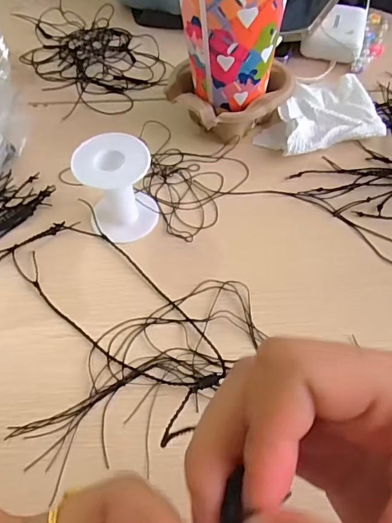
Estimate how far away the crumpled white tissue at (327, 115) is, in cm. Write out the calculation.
Edge pixels: (252, 142), (378, 114)
Physical size: about 12.9 cm
Apparent size = sqrt((378 - 252)^2 + (142 - 114)^2) = 129 px
Focal length: about 440 px
Depth = focal length * physical size / apparent size = 440 * 12.9 / 129 = 44.0 cm
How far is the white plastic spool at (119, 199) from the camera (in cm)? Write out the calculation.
Edge pixels: (115, 132), (115, 243)
Physical size: about 8.9 cm
Apparent size = 243 - 132 = 111 px
Depth = focal length * physical size / apparent size = 440 * 8.9 / 111 = 35.3 cm
